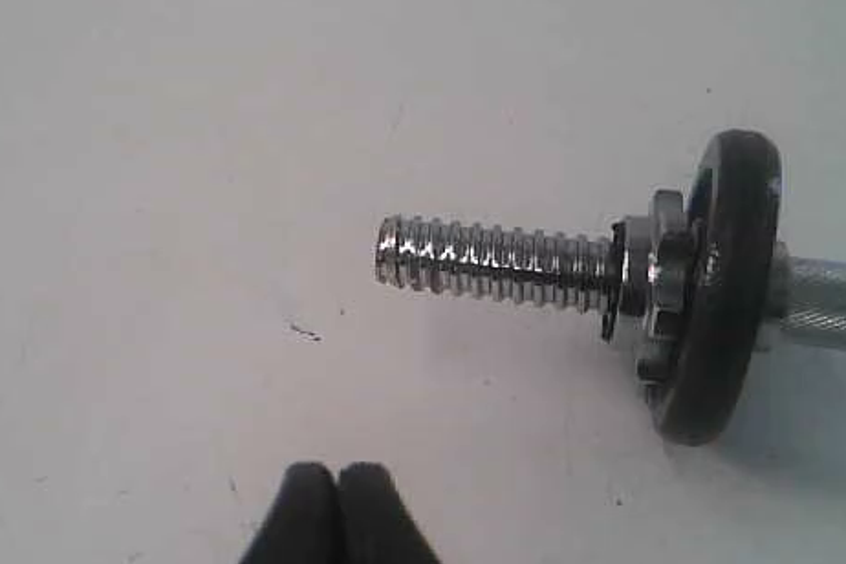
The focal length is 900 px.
1. how far ahead along the gripper direction is the nut near (x=654, y=264)
11.8 cm forward.
2. what's the side-to-side gap from the fingers to the nut near (x=654, y=264)
8.3 cm to the right.
